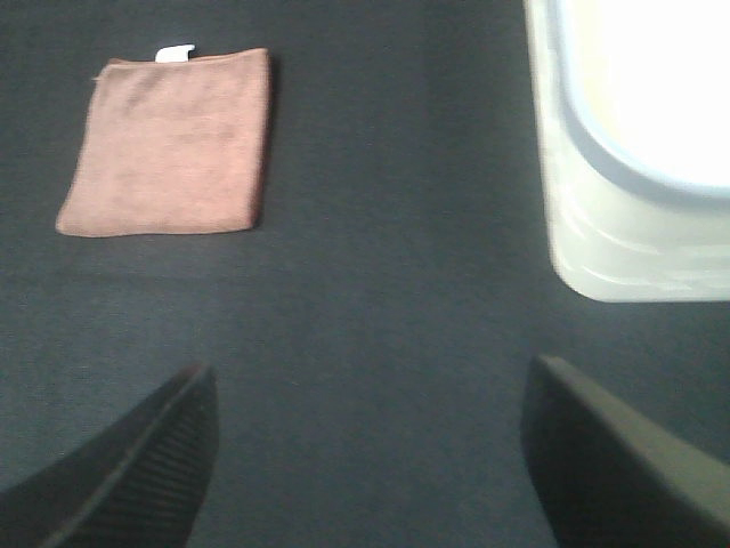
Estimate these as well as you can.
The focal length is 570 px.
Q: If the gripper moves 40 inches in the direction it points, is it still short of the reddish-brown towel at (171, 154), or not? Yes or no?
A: No
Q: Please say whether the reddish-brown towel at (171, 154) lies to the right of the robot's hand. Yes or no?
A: No
